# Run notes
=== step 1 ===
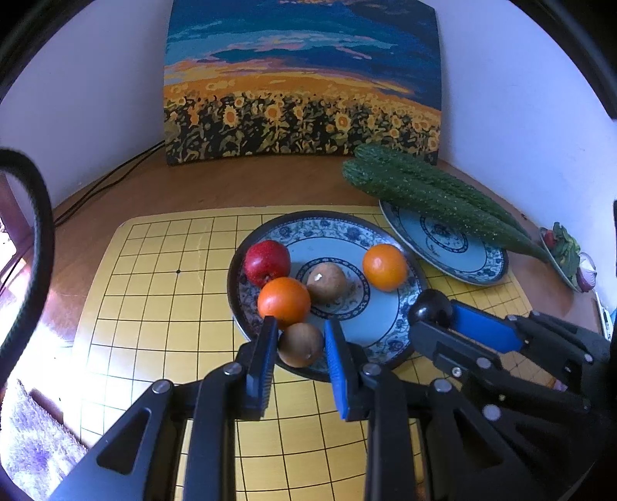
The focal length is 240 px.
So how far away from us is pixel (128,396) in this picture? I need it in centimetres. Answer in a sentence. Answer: It's 10.4 cm away.
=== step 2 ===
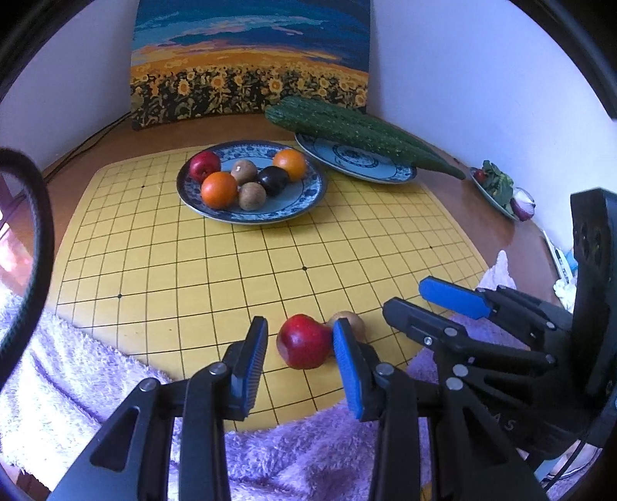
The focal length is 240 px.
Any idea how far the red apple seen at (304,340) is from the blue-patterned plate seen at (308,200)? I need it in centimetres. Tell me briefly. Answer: Just about 13.8 cm.
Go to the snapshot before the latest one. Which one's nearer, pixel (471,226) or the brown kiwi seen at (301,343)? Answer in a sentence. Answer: The brown kiwi seen at (301,343) is in front.
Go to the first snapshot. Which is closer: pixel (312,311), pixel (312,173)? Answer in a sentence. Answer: I'd say pixel (312,311).
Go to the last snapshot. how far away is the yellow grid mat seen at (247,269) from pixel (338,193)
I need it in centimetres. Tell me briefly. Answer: Close to 13.6 cm.
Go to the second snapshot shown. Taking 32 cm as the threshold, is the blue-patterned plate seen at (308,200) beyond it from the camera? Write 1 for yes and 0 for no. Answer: 0
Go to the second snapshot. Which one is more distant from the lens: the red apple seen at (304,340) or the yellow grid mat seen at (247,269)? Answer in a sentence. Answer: That would be the yellow grid mat.
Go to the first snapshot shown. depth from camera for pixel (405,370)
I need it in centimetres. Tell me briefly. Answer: 13.7 cm.
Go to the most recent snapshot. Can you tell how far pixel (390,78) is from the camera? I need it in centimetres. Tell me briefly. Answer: Roughly 41.7 cm.
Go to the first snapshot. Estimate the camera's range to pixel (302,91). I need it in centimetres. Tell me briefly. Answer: 28.8 cm or so.
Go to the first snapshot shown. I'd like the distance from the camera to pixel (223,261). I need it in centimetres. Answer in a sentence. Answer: I'd estimate 18.6 cm.
